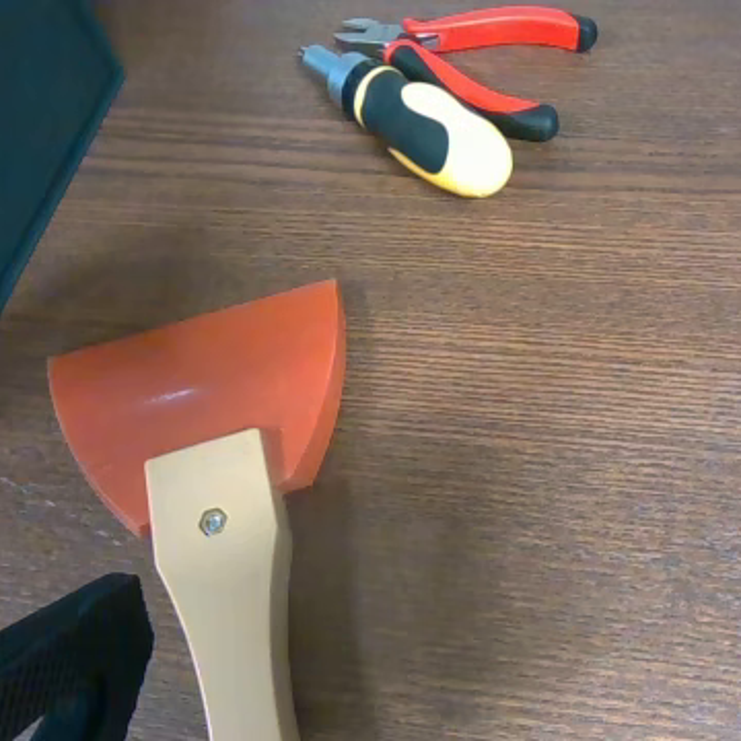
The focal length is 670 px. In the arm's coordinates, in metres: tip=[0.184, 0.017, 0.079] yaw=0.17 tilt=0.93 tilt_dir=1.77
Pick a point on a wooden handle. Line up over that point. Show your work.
Wooden handle: at (223, 567)
Where the gripper would land: (480, 667)
Gap right in the image: about -0.067 m
Gap up in the image: about 0.023 m
Image right, in the arm's axes = (cos(yaw), sin(yaw)) = (cos(0.17), sin(0.17)) = (0.986, 0.169)
Image up, in the arm's axes = (-sin(yaw), cos(yaw)) = (-0.169, 0.986)
Move = gap right * image right + gap up * image up = -0.067 * (0.986, 0.169) + 0.023 * (-0.169, 0.986) = (-0.070, 0.011) m
Target = tip + move = (0.184, 0.017) + (-0.070, 0.011) = (0.114, 0.028) m
Distance to move = sqrt((-0.070)^2 + 0.011^2) = 0.071 m
Lined up to begin with (within 0.02 m)? 0.071 >= 0.02, so no
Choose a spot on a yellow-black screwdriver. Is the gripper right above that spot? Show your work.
Yellow-black screwdriver: at (443, 140)
Where the gripper would land: (480, 667)
Gap right in the image: about -0.013 m
Gap up in the image: about 0.163 m
Image right, in the arm's axes = (cos(yaw), sin(yaw)) = (cos(0.17), sin(0.17)) = (0.986, 0.169)
Image up, in the arm's axes = (-sin(yaw), cos(yaw)) = (-0.169, 0.986)
Move = gap right * image right + gap up * image up = -0.013 * (0.986, 0.169) + 0.163 * (-0.169, 0.986) = (-0.040, 0.159) m
Target = tip + move = (0.184, 0.017) + (-0.040, 0.159) = (0.144, 0.176) m
Distance to move = sqrt((-0.040)^2 + 0.159^2) = 0.164 m
Lined up (within 0.02 m)? 0.164 >= 0.02, so no
